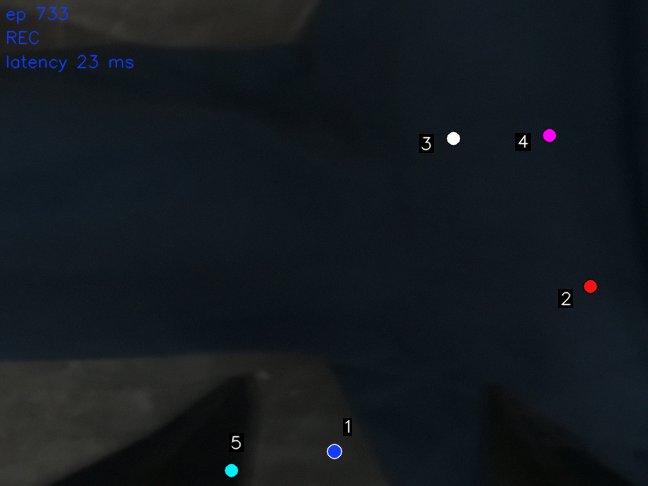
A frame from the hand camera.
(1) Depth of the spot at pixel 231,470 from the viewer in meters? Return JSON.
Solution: {"result_m": 0.133}
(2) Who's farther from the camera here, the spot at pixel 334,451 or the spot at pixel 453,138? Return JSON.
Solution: {"result": "spot at pixel 334,451"}
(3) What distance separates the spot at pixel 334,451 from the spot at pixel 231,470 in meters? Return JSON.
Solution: {"result_m": 0.093}
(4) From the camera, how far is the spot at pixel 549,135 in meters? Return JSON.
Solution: {"result_m": 0.193}
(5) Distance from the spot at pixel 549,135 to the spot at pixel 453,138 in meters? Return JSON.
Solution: {"result_m": 0.027}
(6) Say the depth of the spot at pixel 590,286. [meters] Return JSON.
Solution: {"result_m": 0.201}
